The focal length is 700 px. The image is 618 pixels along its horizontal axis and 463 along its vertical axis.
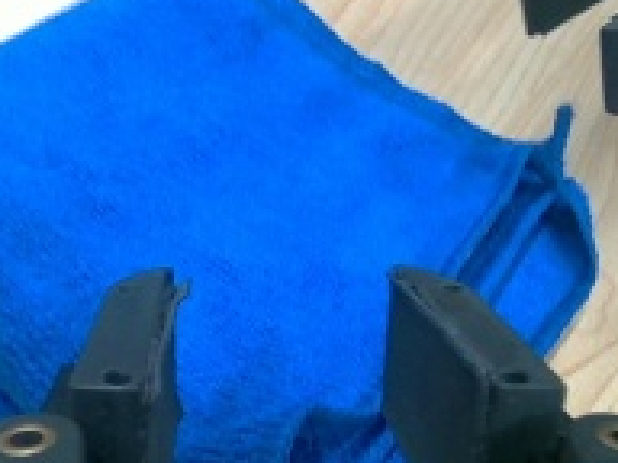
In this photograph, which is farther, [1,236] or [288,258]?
[288,258]

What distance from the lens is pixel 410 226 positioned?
18.1 cm

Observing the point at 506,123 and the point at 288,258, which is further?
the point at 506,123

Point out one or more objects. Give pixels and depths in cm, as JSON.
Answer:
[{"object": "cloth", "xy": [172, 175], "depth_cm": 17.2}]

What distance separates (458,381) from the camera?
0.262ft

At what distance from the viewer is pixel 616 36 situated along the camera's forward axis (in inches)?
5.96

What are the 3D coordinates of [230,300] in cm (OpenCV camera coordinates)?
(-1.7, 1.5, 15.0)

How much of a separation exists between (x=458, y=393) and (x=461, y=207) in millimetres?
115

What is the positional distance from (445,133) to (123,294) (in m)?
0.136

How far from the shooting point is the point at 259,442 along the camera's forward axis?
105 mm

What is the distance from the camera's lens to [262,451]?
112 millimetres

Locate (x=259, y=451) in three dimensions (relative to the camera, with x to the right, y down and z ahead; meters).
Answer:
(-0.008, 0.035, 0.108)

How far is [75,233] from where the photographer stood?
144 millimetres

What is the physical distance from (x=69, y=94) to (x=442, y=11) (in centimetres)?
15.8

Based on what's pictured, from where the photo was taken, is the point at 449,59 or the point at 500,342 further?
the point at 449,59

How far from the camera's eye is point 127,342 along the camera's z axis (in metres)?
0.079

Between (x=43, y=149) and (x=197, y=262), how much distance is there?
4.5 cm

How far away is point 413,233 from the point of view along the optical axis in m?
0.180
